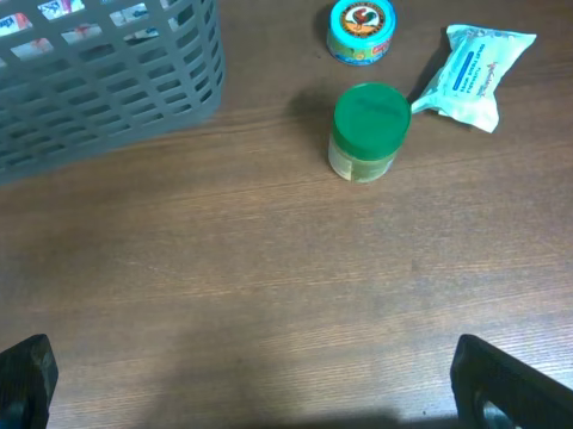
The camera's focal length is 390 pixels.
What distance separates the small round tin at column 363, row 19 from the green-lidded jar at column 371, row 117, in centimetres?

Around 16.1 cm

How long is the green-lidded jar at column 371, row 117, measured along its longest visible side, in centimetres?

Around 9.7 cm

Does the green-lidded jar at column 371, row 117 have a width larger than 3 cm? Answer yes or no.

Yes

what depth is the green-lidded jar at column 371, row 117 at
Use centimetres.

Around 33.7 cm

